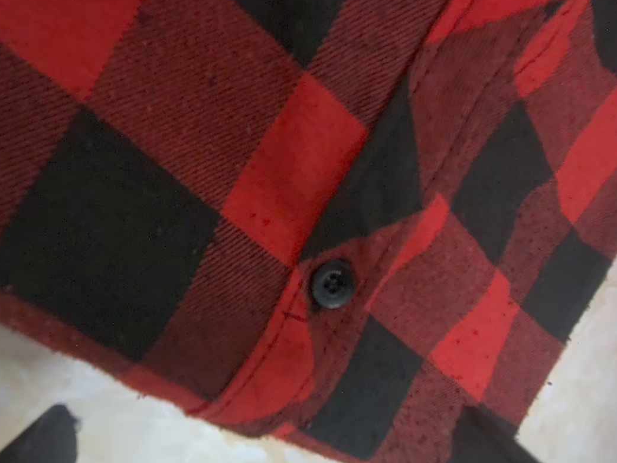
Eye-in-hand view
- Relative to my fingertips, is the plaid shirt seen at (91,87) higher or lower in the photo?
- higher
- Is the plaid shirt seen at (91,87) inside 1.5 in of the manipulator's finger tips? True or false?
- false
